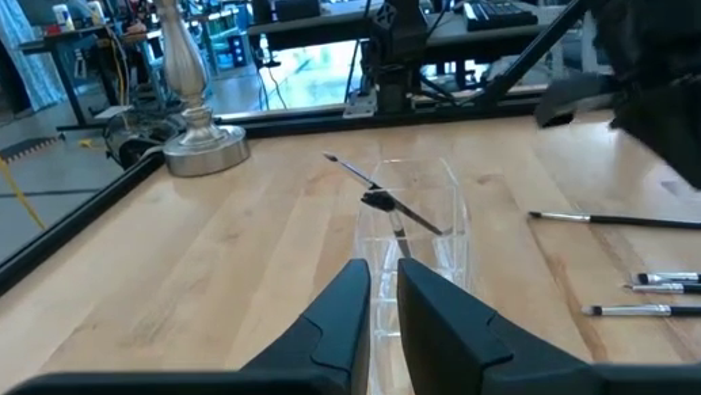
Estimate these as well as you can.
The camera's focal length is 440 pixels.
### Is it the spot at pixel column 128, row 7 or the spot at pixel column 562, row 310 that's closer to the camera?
the spot at pixel column 562, row 310

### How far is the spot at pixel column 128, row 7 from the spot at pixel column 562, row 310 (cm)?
407.9 centimeters

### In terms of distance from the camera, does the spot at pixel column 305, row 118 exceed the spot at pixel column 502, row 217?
yes

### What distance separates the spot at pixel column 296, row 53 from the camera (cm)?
121.0 centimeters

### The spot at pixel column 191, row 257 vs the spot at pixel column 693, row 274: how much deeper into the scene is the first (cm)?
10.8 centimeters

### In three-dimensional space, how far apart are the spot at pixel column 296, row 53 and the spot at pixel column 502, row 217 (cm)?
93.9 centimeters

